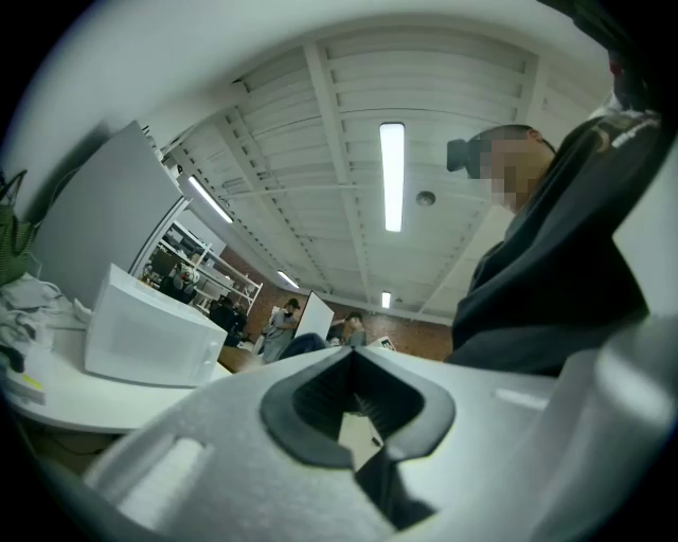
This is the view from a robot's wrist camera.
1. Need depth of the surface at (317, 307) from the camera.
approx. 2.38m
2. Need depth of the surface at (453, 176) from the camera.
approx. 1.37m
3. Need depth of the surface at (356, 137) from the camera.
approx. 1.36m
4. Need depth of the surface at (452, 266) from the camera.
approx. 2.44m
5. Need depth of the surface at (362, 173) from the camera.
approx. 1.71m
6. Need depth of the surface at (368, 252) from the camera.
approx. 3.09m
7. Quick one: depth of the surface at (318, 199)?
approx. 2.27m
